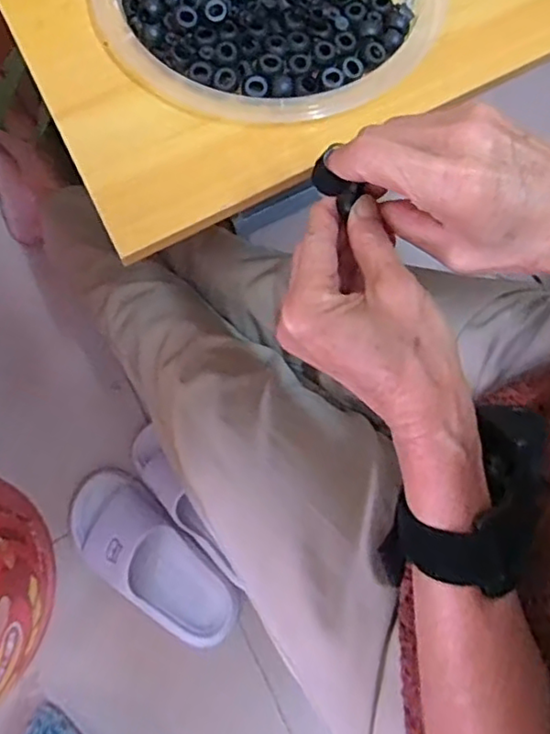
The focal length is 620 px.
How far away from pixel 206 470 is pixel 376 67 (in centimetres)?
31.7

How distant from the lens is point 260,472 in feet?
1.527

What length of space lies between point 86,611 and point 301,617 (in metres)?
0.438

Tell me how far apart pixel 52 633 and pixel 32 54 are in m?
0.641

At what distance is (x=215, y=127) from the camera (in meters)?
0.358

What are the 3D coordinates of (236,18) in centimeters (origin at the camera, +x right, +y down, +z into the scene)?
(-2.4, -22.5, 35.5)

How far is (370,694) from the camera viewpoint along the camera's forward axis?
0.403m

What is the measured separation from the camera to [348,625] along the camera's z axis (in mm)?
409

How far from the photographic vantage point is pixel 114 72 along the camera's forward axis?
1.186 feet

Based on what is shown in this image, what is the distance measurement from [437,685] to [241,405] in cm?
24.1

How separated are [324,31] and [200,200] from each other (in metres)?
0.140

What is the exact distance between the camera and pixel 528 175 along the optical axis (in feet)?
0.804

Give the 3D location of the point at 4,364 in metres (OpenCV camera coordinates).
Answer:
(-0.385, -0.013, 0.883)

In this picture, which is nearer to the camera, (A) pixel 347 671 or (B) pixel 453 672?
(B) pixel 453 672

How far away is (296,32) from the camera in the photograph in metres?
0.360

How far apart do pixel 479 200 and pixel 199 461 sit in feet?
1.067

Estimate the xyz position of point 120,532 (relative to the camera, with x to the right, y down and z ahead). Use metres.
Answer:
(-0.175, 0.170, 0.754)

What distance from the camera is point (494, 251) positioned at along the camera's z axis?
0.267 metres

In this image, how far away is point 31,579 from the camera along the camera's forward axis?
2.283 ft
